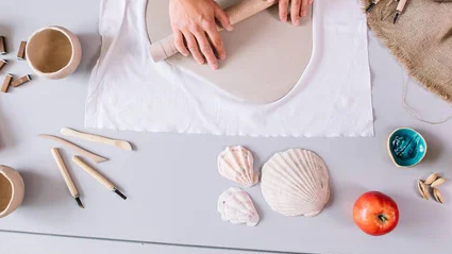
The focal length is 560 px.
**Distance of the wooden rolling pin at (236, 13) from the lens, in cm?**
Somewhere near 94.2 cm.

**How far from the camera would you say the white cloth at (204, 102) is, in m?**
The white cloth at (204, 102) sits about 0.962 m away.

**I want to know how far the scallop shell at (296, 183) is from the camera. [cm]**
Looks like 89.7 cm.

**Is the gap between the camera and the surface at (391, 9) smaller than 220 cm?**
Yes.

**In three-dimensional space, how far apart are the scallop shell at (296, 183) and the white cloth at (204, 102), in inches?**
~7.9 in

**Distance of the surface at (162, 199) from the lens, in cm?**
94.1 cm or so.

